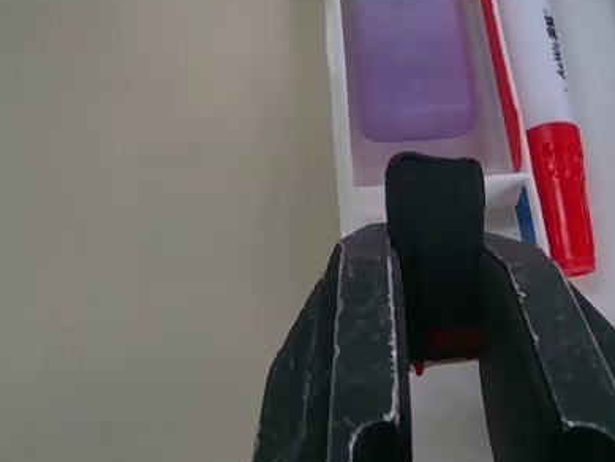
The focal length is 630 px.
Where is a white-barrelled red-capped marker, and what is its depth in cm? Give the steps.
Position in the image: (536, 65)
Opposite edges: (508, 52), (557, 41)
Span in the image = √((557 − 508)² + (52 − 41)²) = 50 px
Physical span ≈ 1.2 cm
Depth = focal length × physical span / span in the image = 630 × 1.2 / 50 = 15.1 cm
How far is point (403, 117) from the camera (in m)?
0.132
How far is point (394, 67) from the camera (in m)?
0.134
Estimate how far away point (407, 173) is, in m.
0.089
